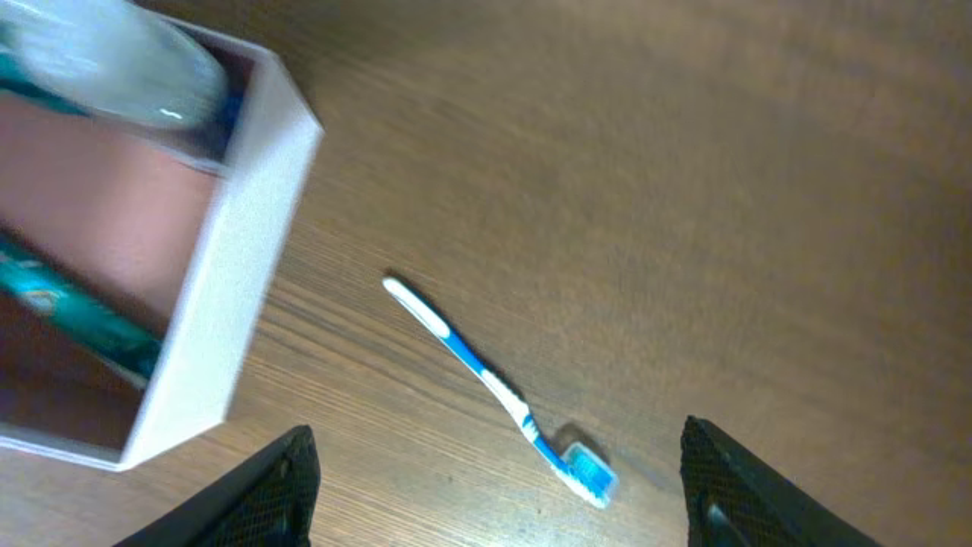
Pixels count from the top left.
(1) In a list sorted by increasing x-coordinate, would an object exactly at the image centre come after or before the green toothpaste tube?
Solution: after
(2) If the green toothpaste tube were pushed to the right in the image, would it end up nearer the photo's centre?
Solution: yes
